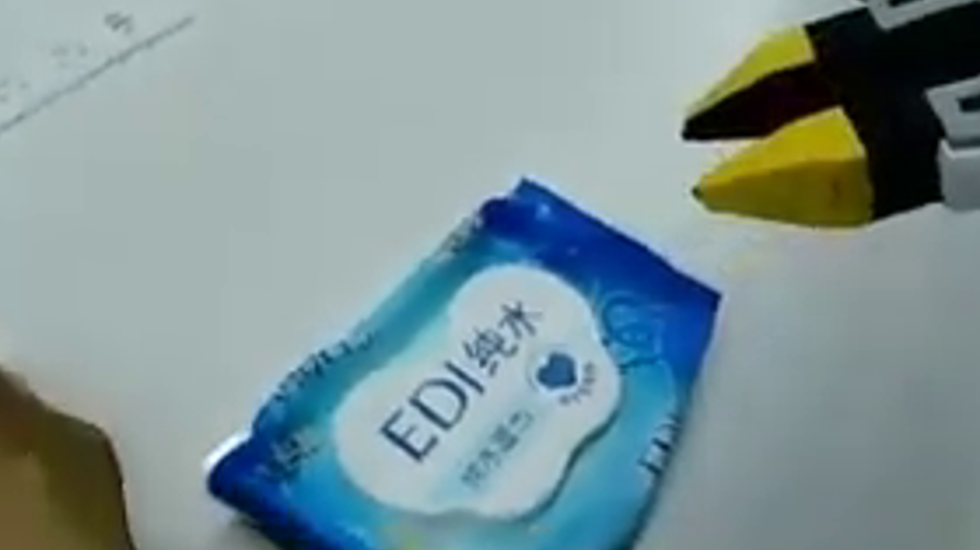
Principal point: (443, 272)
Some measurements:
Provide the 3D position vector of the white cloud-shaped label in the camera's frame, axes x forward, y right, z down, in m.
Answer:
(0.238, 0.011, 0.054)
